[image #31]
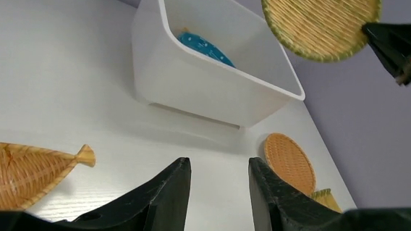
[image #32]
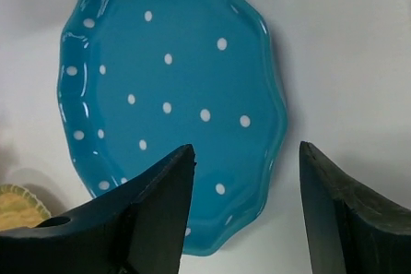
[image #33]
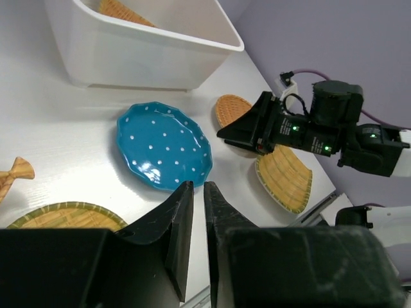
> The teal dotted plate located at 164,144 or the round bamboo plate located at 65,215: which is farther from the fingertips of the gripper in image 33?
teal dotted plate
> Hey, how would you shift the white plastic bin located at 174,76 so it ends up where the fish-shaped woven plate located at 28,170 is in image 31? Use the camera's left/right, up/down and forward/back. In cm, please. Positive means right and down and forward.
-14.4, 13.7, -14.3
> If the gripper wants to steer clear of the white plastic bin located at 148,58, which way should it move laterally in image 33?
right
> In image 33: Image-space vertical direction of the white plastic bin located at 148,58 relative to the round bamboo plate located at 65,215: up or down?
up
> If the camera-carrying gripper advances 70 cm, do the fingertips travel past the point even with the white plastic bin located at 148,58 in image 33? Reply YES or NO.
YES
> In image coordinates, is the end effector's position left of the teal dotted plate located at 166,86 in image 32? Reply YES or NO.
NO
